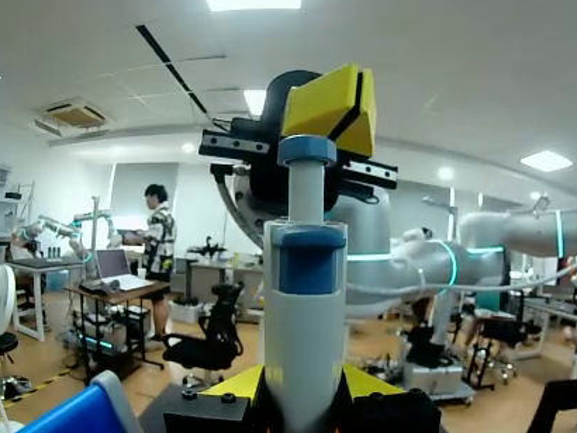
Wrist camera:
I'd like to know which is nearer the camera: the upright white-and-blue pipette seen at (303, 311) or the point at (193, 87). upright white-and-blue pipette seen at (303, 311)
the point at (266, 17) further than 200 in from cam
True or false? False
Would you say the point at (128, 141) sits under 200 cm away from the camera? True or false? False
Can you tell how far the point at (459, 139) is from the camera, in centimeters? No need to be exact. 330
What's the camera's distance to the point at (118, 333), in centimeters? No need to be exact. 214
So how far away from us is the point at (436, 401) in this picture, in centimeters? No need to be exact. 180
